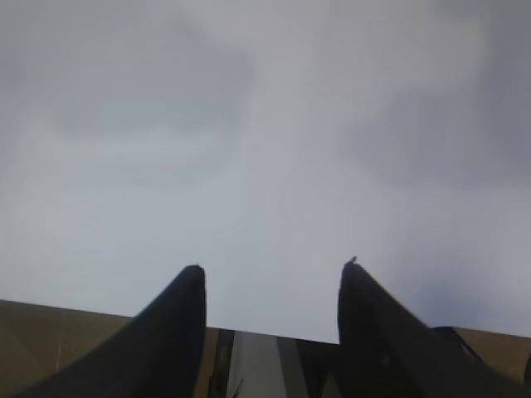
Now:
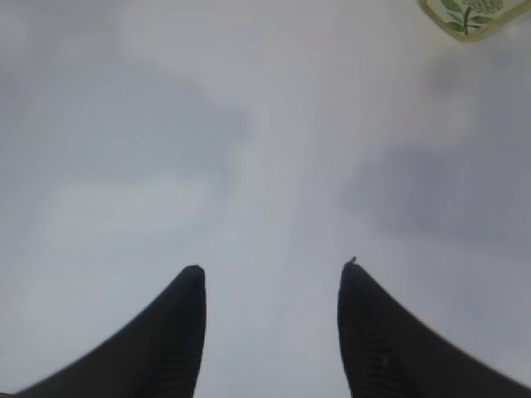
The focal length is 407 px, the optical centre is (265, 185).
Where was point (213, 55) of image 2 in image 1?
out of view
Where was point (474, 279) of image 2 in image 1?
[490, 194]
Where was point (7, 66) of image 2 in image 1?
out of view
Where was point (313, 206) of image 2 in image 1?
[325, 115]
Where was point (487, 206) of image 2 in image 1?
[512, 119]
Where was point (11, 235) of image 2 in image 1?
[5, 141]
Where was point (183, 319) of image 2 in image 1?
on the gripper
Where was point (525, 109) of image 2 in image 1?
out of view
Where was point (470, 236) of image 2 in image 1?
[490, 150]
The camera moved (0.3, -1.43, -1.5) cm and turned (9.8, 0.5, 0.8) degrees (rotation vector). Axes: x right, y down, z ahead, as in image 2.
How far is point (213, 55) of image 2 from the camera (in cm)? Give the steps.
Same point in image 1: out of view, so can't triangulate
Depth by eye ≈ 27.1 cm
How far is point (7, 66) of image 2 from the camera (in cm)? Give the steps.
Same point in image 1: out of view, so can't triangulate
Depth by eye ≈ 26.0 cm
